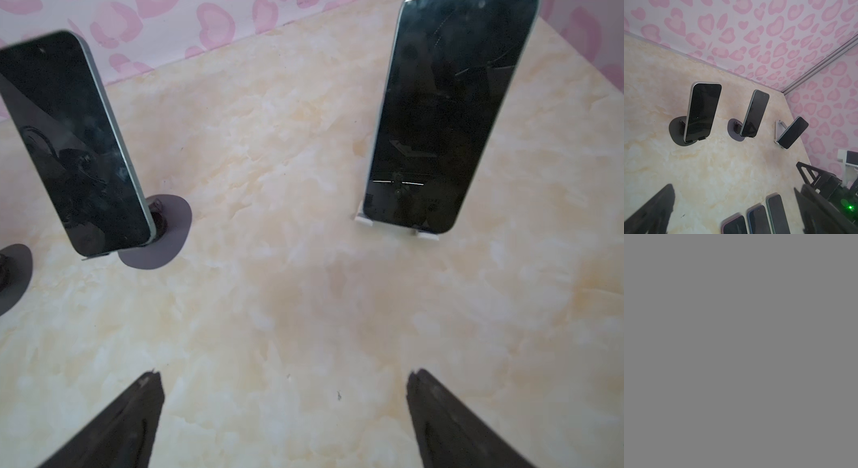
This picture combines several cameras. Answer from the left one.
[request] From where this photo was taken, how far away is the small white stand near (363, 219)? No need to be exact. Reply in plain English.
[reply] The camera is 9 inches from the small white stand near (363, 219).
[request] What depth would a depth sensor at the camera report for the surface at (336, 45)? No need to be exact. Reply in plain English.
[reply] Roughly 14 inches.
[request] Could you figure out which of the surface at (136, 311) and the surface at (531, 382) is farther away? Reply in plain English.
[reply] The surface at (136, 311) is farther.
